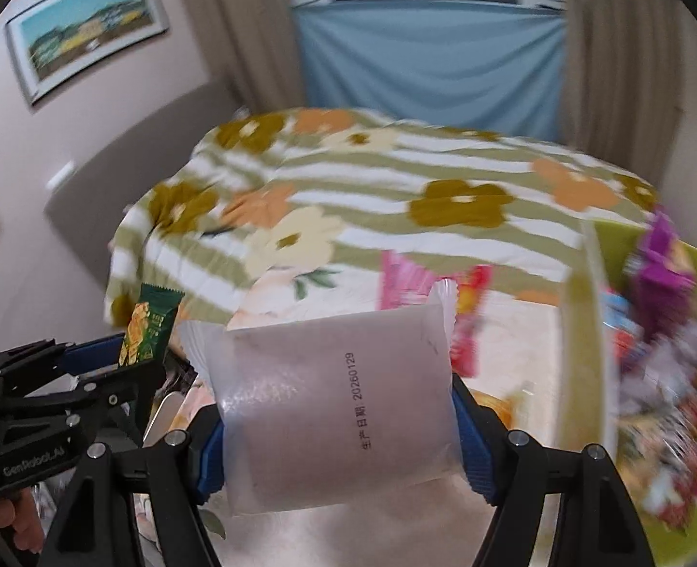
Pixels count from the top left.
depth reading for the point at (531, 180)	691 millimetres.
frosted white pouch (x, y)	(334, 410)
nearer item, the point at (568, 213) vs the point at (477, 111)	The point at (568, 213).
